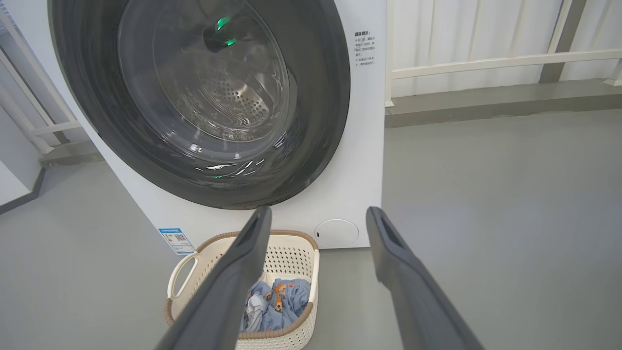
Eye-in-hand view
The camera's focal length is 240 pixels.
which is deeper the white washing machine seen at (362, 146) or the cream basket seen at (291, 258) the cream basket
Estimate the real-world distance between the white washing machine seen at (362, 146) and point (417, 14). about 958 mm
Looking at this photo, what's the depth of the white railing seen at (485, 64)? about 1043 mm
I need the depth offset of point (289, 288) relative to point (204, 71), please. about 66 mm
Quick check: how far is the white railing seen at (485, 64) from the cream basket seen at (291, 258)? about 1179 mm
Checking: how far is point (80, 232) from my camera right now? about 870 mm
Distance from camera to point (126, 91): does it exceed 300 mm? Yes or no? yes
In three-dimensional space, how far apart are point (80, 232) and point (204, 71)? about 902 mm
